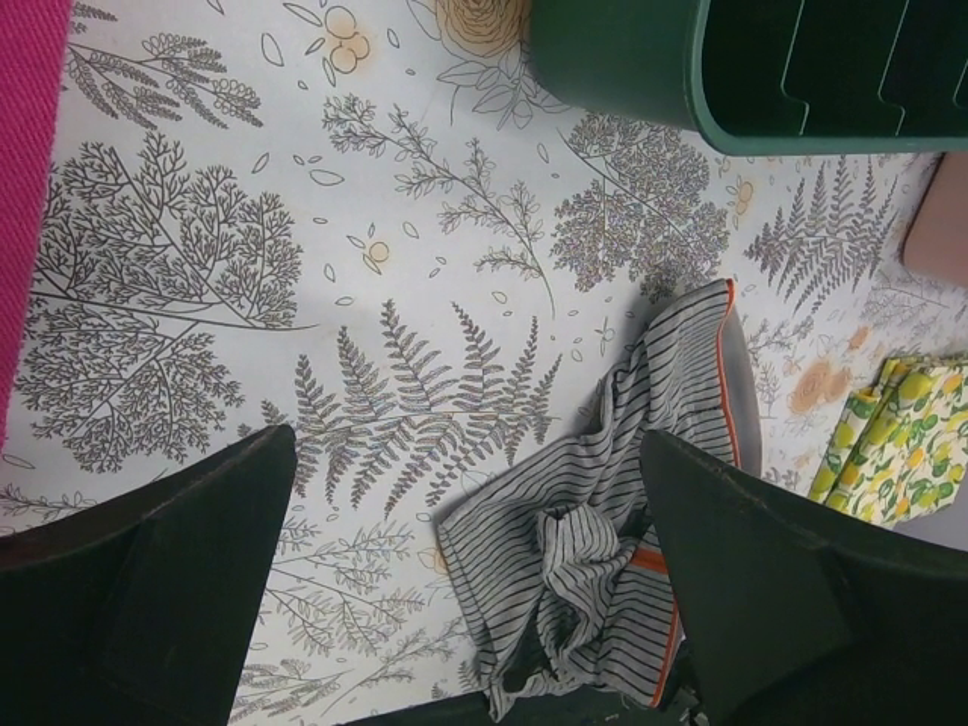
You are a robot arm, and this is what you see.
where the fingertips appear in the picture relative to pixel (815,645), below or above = above
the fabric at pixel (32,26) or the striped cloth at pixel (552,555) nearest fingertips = fabric
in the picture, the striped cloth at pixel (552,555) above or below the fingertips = below
